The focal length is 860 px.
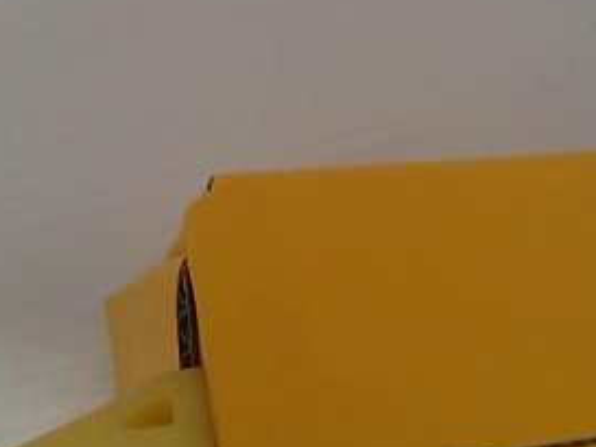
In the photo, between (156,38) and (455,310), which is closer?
(455,310)

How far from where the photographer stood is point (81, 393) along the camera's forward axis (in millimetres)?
180

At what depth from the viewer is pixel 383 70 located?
20.7 centimetres

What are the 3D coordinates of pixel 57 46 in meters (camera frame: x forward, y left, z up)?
(0.185, 0.054, 0.039)

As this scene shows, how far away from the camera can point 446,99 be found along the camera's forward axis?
0.210 m

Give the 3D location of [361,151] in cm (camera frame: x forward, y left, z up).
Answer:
(20.3, -1.4, 1.7)

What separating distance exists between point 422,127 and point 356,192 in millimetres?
121

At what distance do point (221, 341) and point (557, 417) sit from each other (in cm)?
3.3

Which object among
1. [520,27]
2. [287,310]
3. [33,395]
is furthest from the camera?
[520,27]

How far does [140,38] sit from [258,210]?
11.5 cm

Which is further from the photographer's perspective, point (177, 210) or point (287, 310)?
point (177, 210)

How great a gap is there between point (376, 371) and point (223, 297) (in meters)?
0.016

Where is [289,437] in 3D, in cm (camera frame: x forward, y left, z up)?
(7.7, 0.1, -1.8)

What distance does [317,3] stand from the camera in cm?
20.4

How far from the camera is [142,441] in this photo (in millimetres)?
79

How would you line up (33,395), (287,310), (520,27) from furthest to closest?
(520,27), (33,395), (287,310)

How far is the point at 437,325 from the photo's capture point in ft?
0.286

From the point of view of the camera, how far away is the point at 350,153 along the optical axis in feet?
0.663

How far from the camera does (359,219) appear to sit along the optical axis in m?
0.090

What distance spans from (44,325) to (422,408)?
11.6 centimetres

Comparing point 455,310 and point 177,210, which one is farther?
point 177,210

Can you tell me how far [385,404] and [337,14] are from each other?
0.141 metres

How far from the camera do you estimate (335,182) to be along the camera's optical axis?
0.091m
